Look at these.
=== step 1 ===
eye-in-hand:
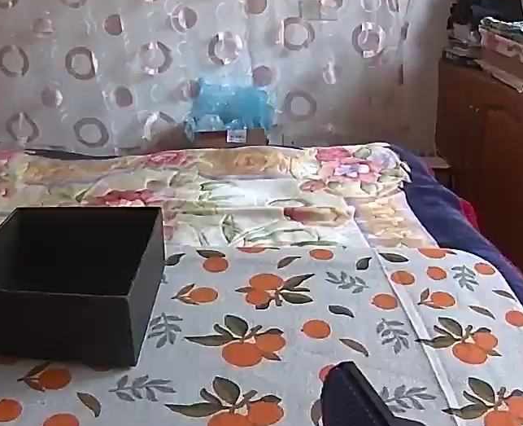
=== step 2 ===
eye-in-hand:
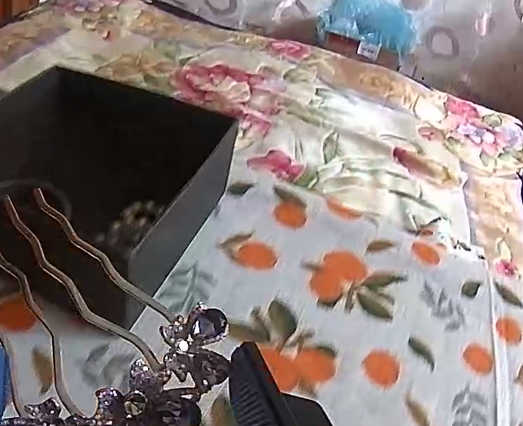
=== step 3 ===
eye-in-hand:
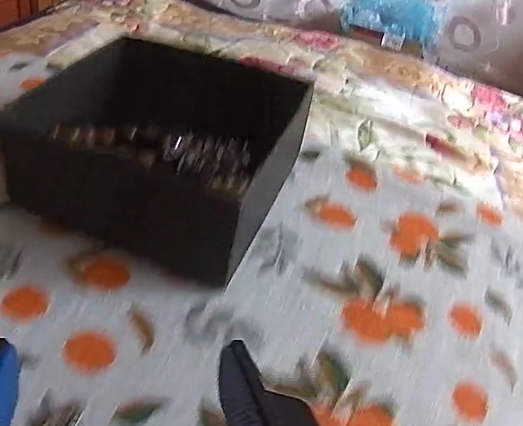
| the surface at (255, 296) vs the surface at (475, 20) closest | the surface at (255, 296) |
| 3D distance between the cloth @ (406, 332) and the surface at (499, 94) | 1.29 metres |
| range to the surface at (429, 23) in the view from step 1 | 2.09 metres |
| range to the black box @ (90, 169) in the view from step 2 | 0.30 metres |
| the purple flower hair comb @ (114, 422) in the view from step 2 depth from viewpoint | 0.10 metres |
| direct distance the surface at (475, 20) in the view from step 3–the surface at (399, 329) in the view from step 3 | 1.95 metres |
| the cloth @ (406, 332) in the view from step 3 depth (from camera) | 0.23 metres |
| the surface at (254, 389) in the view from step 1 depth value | 0.29 metres |
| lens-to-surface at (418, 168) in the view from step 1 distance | 1.47 metres |
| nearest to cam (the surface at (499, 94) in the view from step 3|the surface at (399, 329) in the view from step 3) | the surface at (399, 329) in the view from step 3 |
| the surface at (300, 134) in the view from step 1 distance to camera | 2.23 metres |
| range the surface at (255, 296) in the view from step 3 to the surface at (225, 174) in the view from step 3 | 0.07 metres |
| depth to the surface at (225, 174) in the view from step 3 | 0.27 metres |
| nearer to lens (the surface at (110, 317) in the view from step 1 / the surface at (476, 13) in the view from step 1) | the surface at (110, 317) in the view from step 1 |
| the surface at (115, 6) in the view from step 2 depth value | 1.30 metres |
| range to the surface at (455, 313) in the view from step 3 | 0.24 metres |
